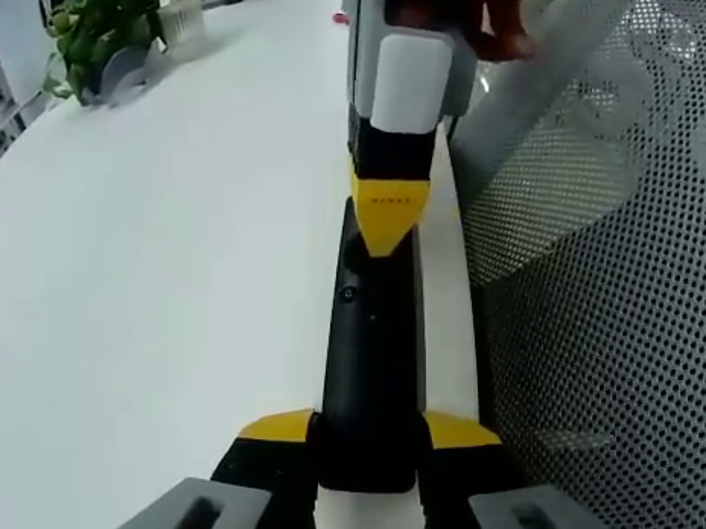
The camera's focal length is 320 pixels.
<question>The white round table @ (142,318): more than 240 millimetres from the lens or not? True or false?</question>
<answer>False</answer>
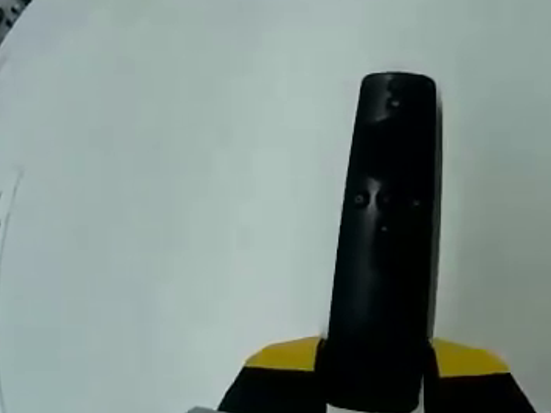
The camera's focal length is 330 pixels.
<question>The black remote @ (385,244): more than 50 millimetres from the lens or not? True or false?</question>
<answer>True</answer>
